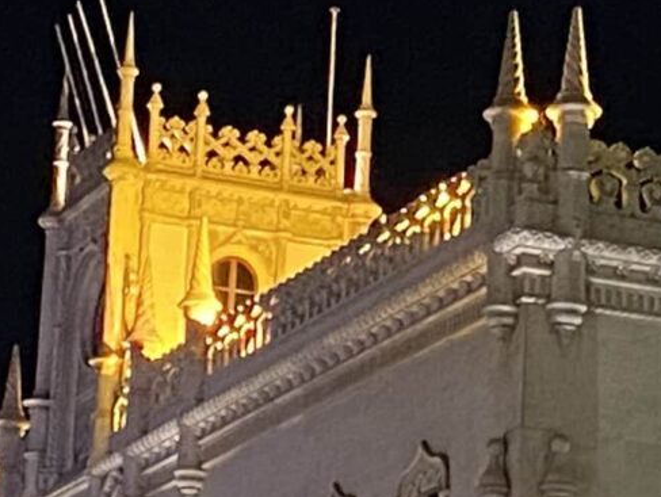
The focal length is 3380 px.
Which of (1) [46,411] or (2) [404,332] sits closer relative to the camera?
(2) [404,332]

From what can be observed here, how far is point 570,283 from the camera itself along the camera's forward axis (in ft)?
148

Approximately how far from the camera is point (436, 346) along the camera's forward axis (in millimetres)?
46961

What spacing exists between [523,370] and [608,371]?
53.6 inches

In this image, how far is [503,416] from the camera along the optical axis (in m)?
44.7

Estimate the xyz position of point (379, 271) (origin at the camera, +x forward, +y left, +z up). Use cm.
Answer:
(4868, -71, -33)

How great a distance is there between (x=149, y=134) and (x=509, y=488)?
1825 cm

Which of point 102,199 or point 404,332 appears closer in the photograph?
point 404,332

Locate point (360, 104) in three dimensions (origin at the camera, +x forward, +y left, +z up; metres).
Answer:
(63.27, -0.57, 2.69)

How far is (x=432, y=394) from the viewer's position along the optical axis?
46.9 metres

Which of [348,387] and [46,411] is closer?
[348,387]

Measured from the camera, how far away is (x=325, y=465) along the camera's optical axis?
4961 centimetres

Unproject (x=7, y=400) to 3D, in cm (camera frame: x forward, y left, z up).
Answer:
(6330, 604, -284)

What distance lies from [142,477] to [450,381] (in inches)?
416

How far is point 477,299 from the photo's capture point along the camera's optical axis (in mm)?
45702

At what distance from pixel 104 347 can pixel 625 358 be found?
50.7ft

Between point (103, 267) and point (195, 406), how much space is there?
7.56 m

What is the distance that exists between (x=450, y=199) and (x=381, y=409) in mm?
3421

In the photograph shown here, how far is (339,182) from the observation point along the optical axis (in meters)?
61.9

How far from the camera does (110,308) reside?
59395mm

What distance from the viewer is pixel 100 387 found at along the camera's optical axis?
2282 inches
